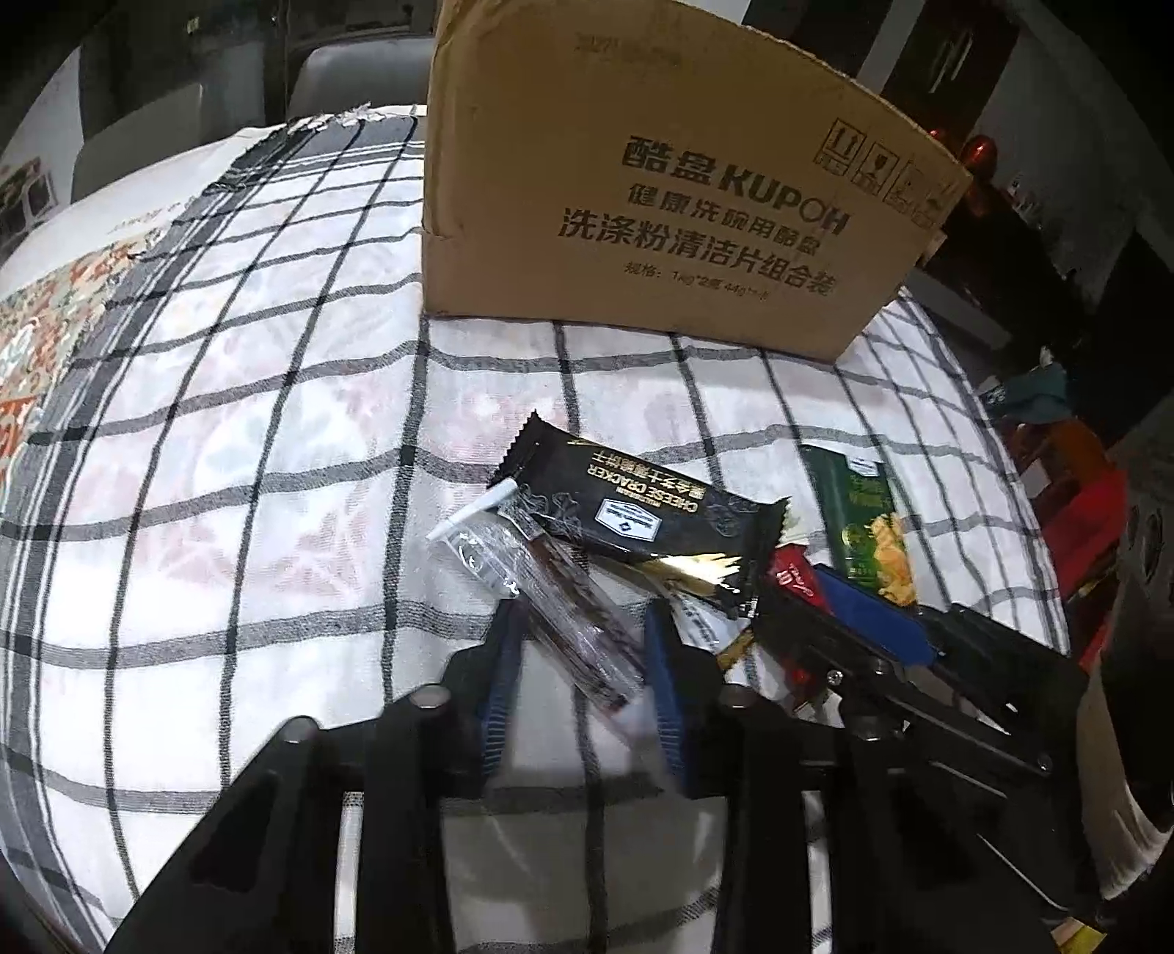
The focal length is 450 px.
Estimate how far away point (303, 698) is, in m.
0.10
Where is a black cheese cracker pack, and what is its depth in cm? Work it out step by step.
Pixel: (637, 514)
Endpoints: (507, 451), (768, 561)
Size in the image = sqrt((768 - 507)^2 + (561 - 451)^2) = 283 px
Actual size ≈ 9.0 cm
Depth = focal length * actual size / size in the image = 450 * 9.0 / 283 = 14.3 cm
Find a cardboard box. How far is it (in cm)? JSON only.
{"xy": [660, 183], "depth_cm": 13.2}
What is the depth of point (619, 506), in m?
0.14
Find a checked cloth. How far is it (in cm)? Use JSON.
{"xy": [220, 440], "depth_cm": 13.3}
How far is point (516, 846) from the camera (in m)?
0.10
